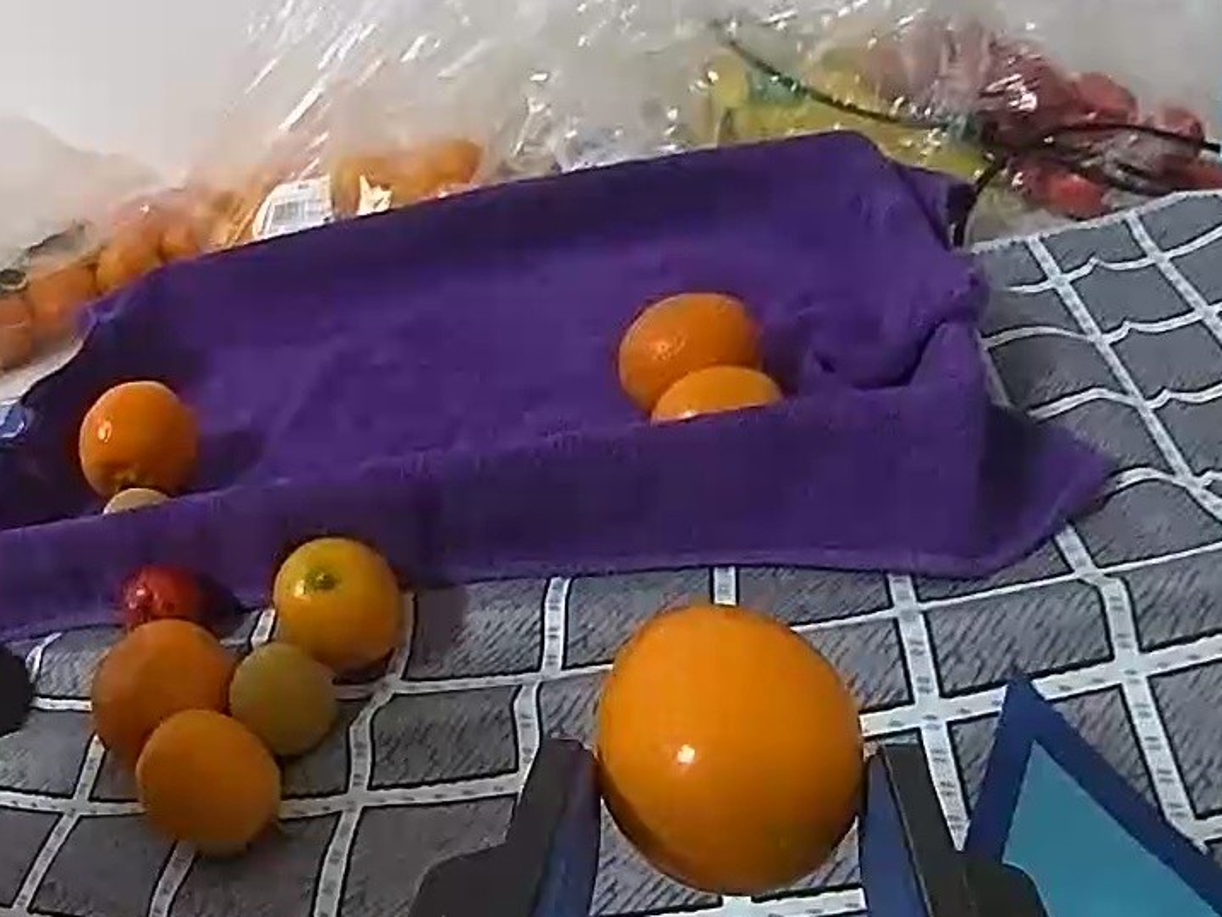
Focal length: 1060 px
The nearer to the camera, of the orange at (722, 719) and the purple towel, is the orange.
To grasp the orange at (722, 719), the gripper must open about 30 millimeters.
